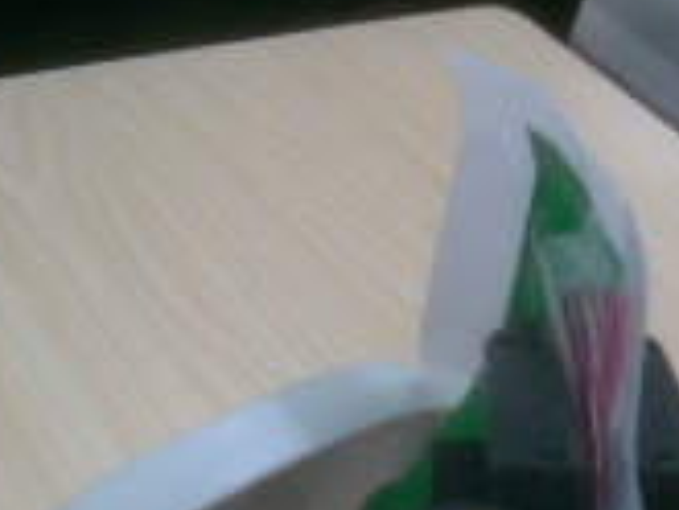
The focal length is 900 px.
**Question:** How far apart are the point at (x=557, y=298) and the point at (x=594, y=306) in real space, point to point in centimetres?
**Answer:** 0.6cm

**Question:** Please compare the point at (x=401, y=310) and the point at (x=594, y=306) and say which is nearer to the camera.
**Answer:** the point at (x=594, y=306)

**Question:** What's the camera depth reading for the point at (x=557, y=298) in centimetres?
**Answer:** 9.9cm

**Question:** Estimate the distance between the camera and the point at (x=537, y=495). Answer in centimetres.
**Answer:** 7.6cm

